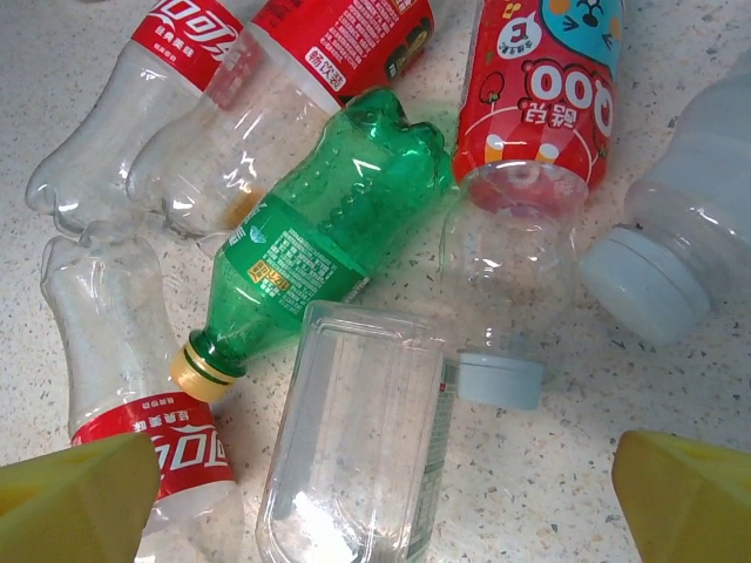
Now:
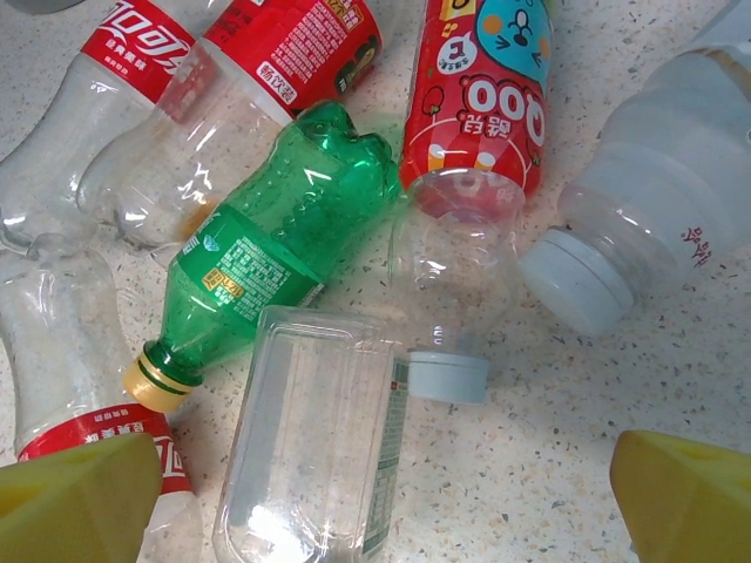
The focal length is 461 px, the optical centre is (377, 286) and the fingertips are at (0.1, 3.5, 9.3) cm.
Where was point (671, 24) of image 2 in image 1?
out of view
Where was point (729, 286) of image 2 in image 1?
out of view
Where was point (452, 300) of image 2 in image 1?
[503, 298]
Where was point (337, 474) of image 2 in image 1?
[380, 471]
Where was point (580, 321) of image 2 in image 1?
[647, 327]
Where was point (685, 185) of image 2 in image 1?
out of view
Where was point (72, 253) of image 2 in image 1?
[121, 240]
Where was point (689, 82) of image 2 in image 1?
out of view
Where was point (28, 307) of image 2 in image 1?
[81, 293]
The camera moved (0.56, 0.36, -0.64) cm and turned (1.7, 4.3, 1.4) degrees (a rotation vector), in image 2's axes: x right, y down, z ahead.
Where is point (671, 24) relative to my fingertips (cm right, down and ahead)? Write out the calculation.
In image 1: out of view, so can't triangulate
Depth: about 21.8 cm
Right of the camera: about 14.1 cm
Down from the camera: about -12.6 cm
From the fingertips = (right, down, depth) - fingertips = (14.1, -12.6, 21.8) - (0.1, 3.5, 9.3) = (14.0, -16.1, 12.5) cm
Between the fingers? no
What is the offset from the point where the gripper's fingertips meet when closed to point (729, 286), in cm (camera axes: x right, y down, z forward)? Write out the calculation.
In image 1: out of view, so can't triangulate
Depth: about 18.1 cm
Right of the camera: about 14.0 cm
Down from the camera: about 0.0 cm
From the fingertips = (right, down, depth) - fingertips = (14.0, 0.0, 18.1) - (0.1, 3.5, 9.3) = (13.9, -3.5, 8.8) cm
Between the fingers? no
